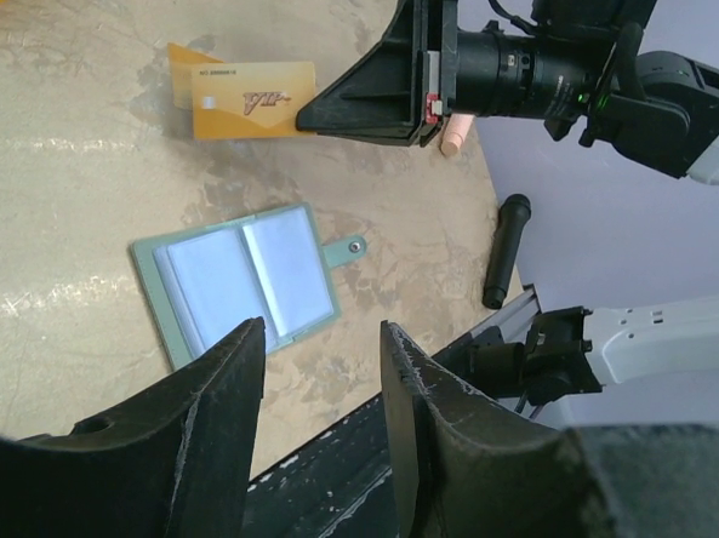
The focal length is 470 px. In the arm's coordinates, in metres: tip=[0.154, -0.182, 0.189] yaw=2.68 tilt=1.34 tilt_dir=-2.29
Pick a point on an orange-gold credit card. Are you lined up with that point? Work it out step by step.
Orange-gold credit card: at (244, 101)
Going straight down, the gripper lands at: (91, 376)
Offset right in the image ≈ 0.044 m
Offset up in the image ≈ 0.184 m
Image right, in the arm's axes = (cos(yaw), sin(yaw)) = (cos(2.68), sin(2.68)) = (-0.895, 0.445)
Image up, in the arm's axes = (-sin(yaw), cos(yaw)) = (-0.445, -0.895)
Move = offset right * image right + offset up * image up = 0.044 * (-0.895, 0.445) + 0.184 * (-0.445, -0.895) = (-0.121, -0.145) m
Target = tip + move = (0.154, -0.182) + (-0.121, -0.145) = (0.033, -0.327) m
Distance to move = sqrt((-0.121)^2 + (-0.145)^2) = 0.189 m
Lined up (within 0.02 m)? 0.189 >= 0.02, so no
